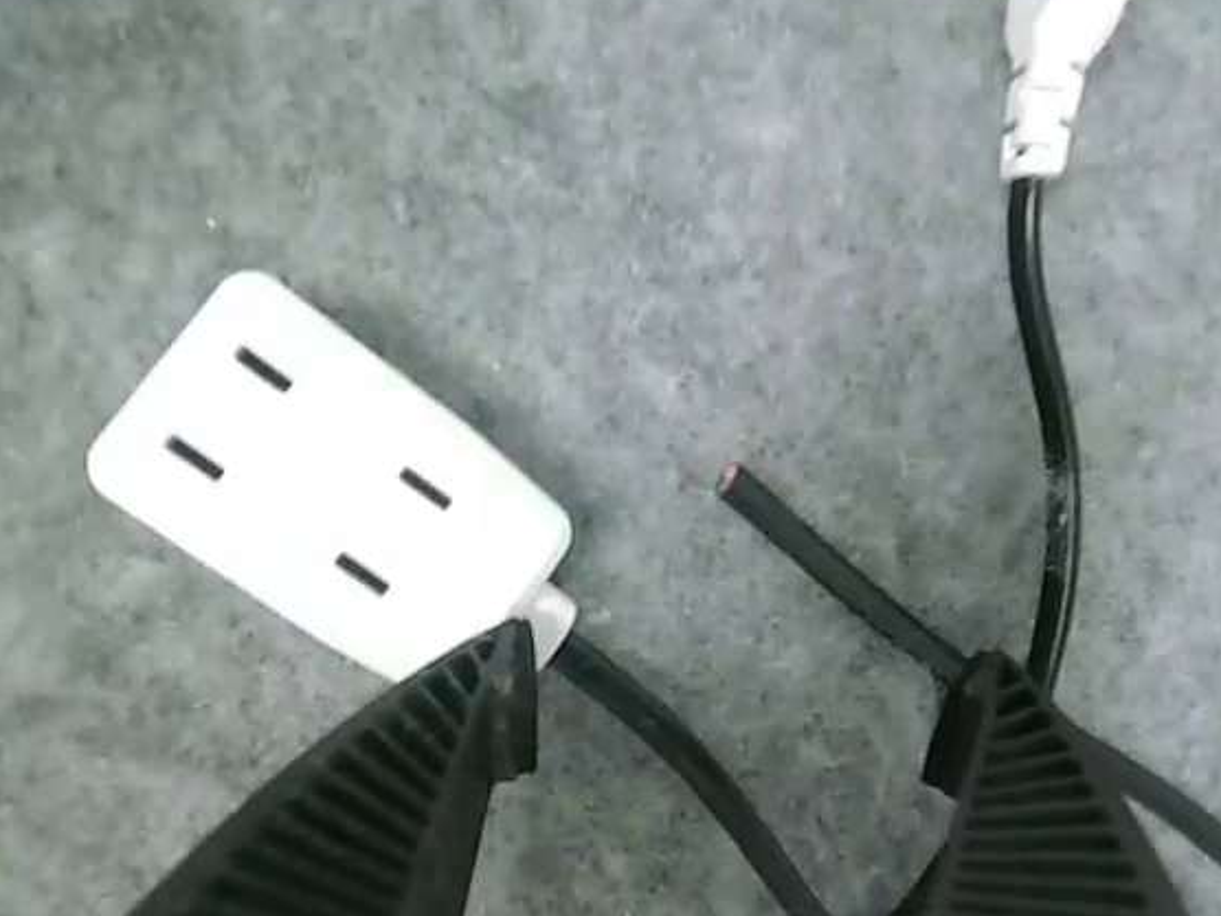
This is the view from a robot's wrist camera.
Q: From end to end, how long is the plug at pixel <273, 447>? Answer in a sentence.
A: It's about 58 mm long.
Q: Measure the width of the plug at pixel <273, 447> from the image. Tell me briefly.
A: 29 mm
